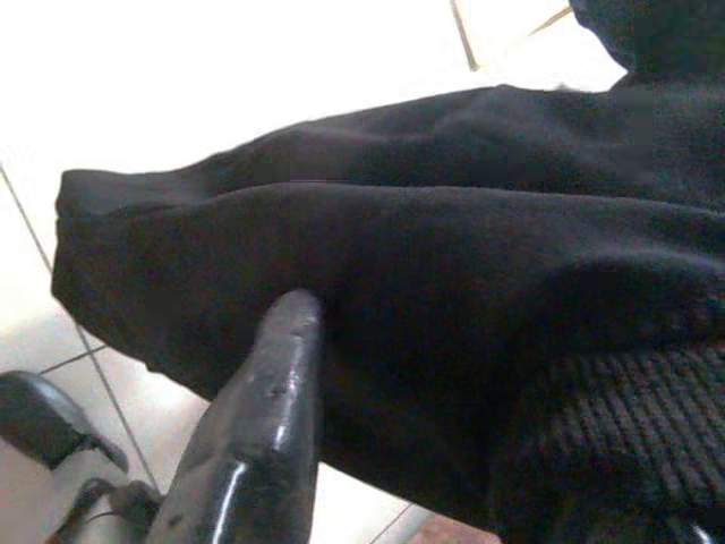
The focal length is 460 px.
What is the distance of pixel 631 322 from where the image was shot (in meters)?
0.062

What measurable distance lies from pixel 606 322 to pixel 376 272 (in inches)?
1.74

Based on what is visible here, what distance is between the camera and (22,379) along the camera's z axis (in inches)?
21.02

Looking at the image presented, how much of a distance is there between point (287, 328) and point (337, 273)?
0.026 meters

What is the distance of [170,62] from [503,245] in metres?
0.678

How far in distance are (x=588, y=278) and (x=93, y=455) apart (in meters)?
0.608

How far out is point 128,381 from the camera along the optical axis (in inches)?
23.74

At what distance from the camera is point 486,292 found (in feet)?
0.245

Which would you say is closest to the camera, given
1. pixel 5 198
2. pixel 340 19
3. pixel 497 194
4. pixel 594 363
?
pixel 594 363

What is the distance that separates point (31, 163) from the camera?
53.3 centimetres

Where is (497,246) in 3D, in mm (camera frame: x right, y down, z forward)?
(21, -5, 77)

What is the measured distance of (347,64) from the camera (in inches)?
32.03

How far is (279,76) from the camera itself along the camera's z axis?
73.1cm

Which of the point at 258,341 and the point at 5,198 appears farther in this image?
the point at 5,198

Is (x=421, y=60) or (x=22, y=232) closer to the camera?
(x=22, y=232)

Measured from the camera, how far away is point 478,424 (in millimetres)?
75

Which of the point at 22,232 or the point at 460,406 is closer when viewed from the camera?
the point at 460,406

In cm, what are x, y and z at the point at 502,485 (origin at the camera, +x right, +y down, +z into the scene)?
(1.9, 2.9, 6.6)

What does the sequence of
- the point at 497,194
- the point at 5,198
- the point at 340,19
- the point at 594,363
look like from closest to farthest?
the point at 594,363 < the point at 497,194 < the point at 5,198 < the point at 340,19

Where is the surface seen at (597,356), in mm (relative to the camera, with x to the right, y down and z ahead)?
(31, 11, 63)

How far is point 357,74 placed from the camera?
2.712 ft

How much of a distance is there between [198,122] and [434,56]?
51.7 centimetres

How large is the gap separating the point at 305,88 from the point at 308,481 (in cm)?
78.5
